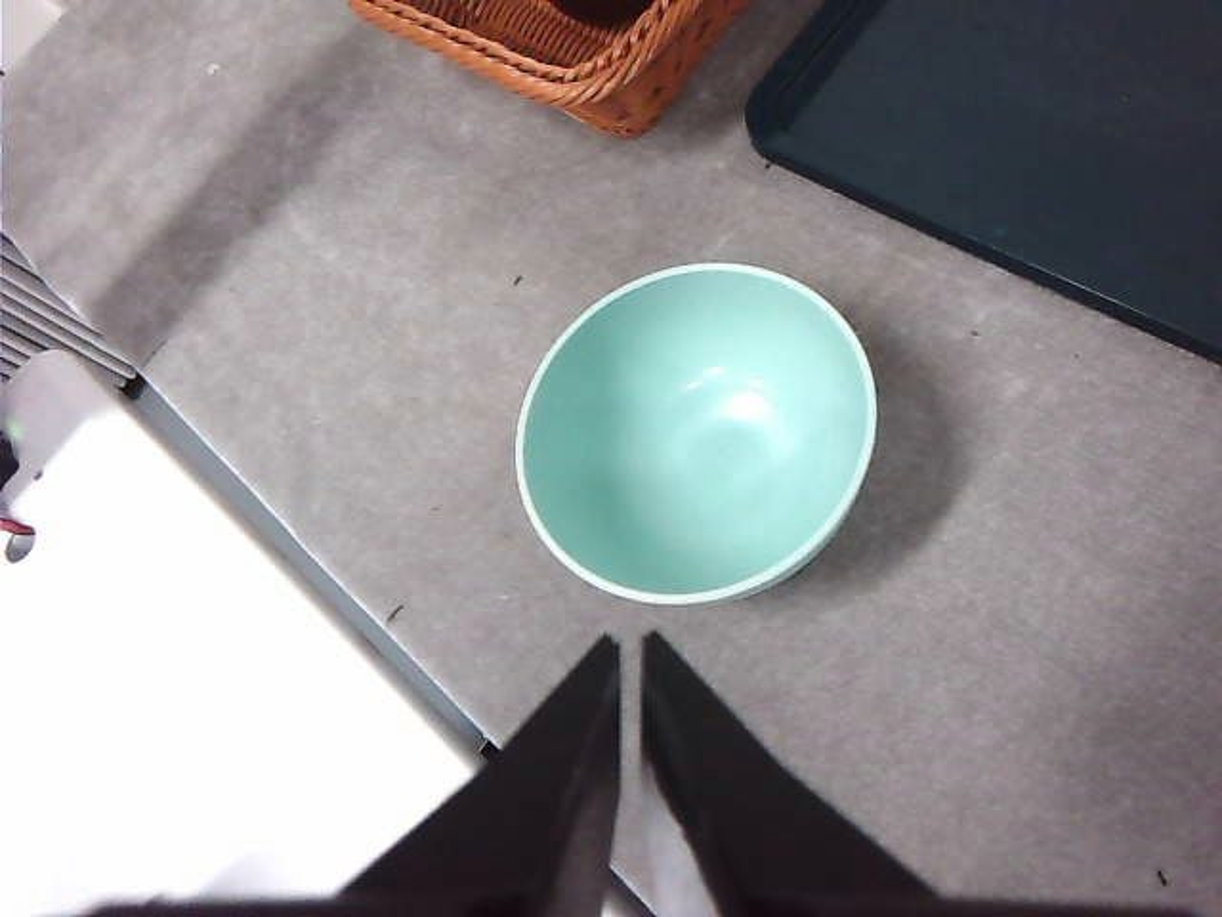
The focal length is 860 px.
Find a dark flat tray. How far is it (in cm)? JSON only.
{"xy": [1030, 136], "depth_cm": 33.4}
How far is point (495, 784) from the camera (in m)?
0.082
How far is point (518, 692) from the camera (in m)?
0.321
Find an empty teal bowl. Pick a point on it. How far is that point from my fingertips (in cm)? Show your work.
Where the fingertips would meet: pixel (632, 662), depth ~ 12.3 cm
Empty teal bowl: pixel (697, 432), depth ~ 33.5 cm
Ahead = object depth - fingertip depth = 33.5 - 12.3 = 21.2 cm
Right of the fingertips ~ 2.7 cm
Down from the fingertips ~ -3.9 cm
Straight-line distance = sqrt(ahead**2 + right**2 + down**2) = sqrt(21.2**2 + 2.7**2 + (-3.9)**2) = 21.7 cm
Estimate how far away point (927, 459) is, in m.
0.305
